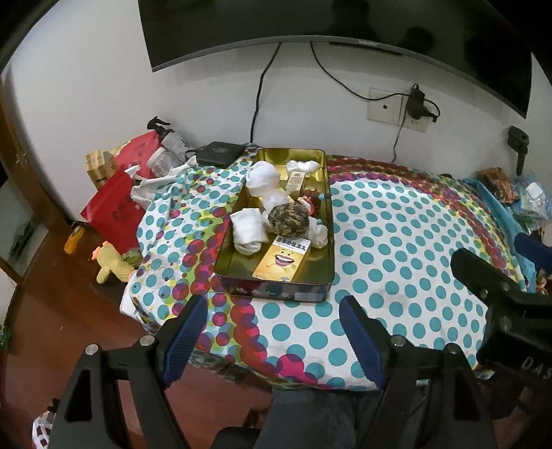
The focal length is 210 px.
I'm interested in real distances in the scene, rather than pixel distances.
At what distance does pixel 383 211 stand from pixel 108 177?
0.692 meters

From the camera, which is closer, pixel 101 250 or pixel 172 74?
pixel 172 74

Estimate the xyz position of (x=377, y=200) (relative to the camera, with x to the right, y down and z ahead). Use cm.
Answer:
(22.6, -8.2, 41.1)

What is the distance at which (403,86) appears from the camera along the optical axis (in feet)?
1.093

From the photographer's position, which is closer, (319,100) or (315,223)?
(315,223)

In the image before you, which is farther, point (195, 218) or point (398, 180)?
point (398, 180)

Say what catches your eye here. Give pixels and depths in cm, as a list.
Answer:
- gold-lined tin [224,249]: 30.5 cm

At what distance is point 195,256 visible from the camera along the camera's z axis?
1.165 feet

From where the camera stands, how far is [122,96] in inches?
18.37

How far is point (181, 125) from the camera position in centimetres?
55.8

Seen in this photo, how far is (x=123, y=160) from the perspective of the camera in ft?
1.733

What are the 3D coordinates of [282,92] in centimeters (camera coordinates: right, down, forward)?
(2.5, -36.4, 43.9)

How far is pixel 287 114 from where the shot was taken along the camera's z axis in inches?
19.09

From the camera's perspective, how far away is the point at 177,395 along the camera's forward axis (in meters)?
0.659

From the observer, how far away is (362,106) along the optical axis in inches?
16.34

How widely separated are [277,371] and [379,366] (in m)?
0.212

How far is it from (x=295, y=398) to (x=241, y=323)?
0.175 metres

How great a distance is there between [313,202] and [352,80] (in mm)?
330
